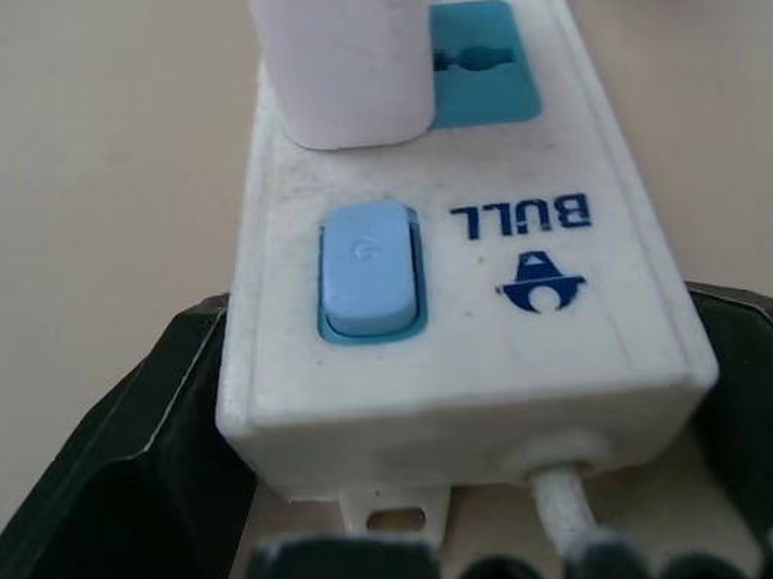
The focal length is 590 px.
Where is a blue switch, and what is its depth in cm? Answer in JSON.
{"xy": [368, 278], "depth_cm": 6.9}
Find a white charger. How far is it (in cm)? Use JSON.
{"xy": [460, 307], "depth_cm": 6.9}
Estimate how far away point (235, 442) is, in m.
0.064
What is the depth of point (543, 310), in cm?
6.8
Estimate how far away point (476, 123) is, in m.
0.086
